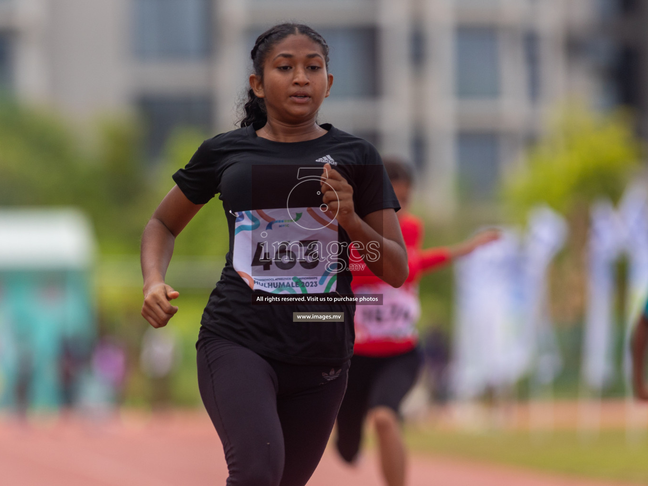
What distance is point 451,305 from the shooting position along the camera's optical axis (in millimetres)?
67762

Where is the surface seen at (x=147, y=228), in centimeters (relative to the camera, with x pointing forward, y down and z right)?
(805, -5, -62)

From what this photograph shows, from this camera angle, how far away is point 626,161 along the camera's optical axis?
234 ft

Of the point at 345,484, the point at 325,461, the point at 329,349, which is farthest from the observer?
the point at 325,461

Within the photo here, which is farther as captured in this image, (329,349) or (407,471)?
(407,471)

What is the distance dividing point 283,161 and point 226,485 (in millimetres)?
1063

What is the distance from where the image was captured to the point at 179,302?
215ft

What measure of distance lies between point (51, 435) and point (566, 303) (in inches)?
858

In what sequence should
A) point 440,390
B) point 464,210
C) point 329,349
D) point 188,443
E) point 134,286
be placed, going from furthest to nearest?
point 464,210 → point 134,286 → point 440,390 → point 188,443 → point 329,349

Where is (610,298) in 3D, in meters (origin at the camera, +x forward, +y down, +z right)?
(36.26, 0.88, 4.54)

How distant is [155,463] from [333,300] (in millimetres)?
18873

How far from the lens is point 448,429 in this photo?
4176 centimetres

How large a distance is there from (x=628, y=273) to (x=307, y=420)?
2741cm

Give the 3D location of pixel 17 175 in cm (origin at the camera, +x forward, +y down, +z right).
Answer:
(7872, -233, -1055)

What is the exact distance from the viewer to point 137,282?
207 ft

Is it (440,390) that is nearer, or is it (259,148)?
(259,148)

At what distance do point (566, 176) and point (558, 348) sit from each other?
25.0 metres

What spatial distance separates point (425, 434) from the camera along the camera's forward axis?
124 feet

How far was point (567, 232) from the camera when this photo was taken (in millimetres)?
59457

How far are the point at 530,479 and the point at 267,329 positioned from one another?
43.9ft

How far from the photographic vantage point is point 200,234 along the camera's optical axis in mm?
74988

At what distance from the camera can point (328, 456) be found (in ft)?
86.8
